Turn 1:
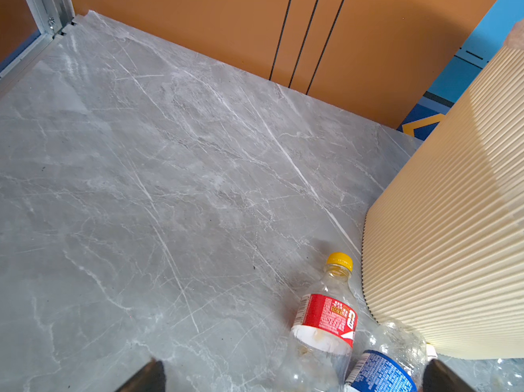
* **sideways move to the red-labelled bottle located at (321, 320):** right by 0.027 m
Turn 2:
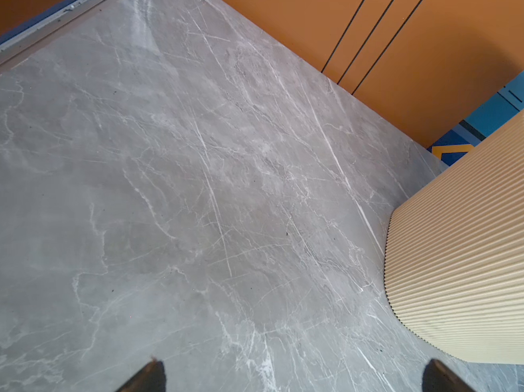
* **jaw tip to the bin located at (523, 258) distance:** 0.220 m
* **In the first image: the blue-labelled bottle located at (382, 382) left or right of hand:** right
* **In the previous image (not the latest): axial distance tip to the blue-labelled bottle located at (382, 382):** 0.098 m
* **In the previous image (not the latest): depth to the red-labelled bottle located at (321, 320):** 0.251 m
